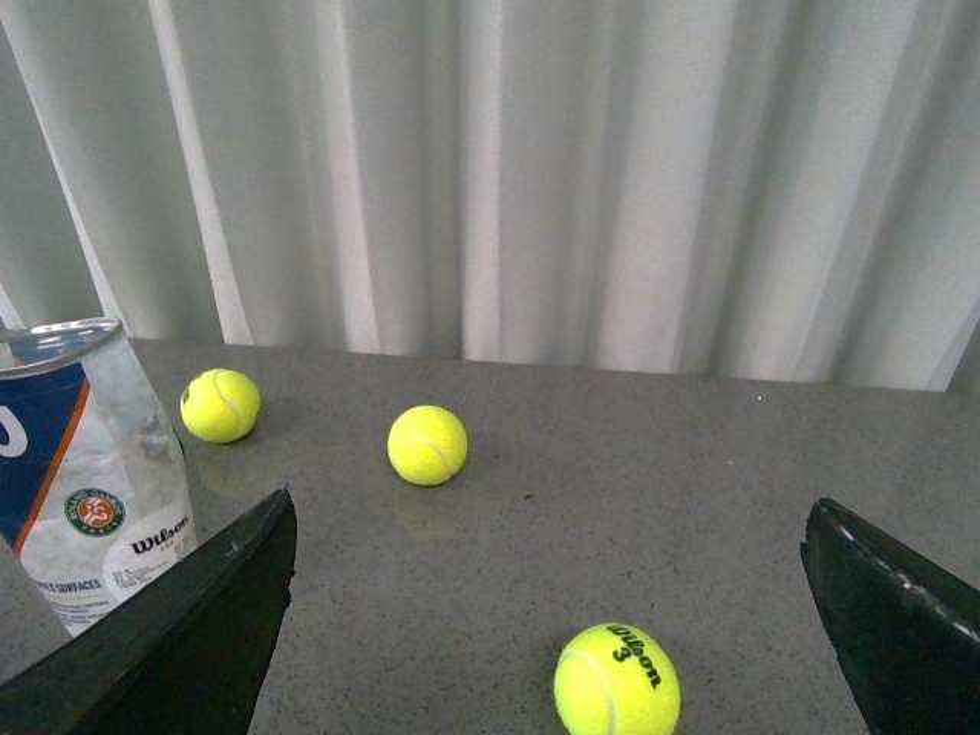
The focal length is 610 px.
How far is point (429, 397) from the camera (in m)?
0.656
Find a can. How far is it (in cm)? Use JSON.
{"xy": [88, 469], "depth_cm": 28.8}
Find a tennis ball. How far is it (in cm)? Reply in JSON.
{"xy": [617, 680], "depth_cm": 30.0}
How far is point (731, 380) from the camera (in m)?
0.701
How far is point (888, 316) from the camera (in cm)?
67.8
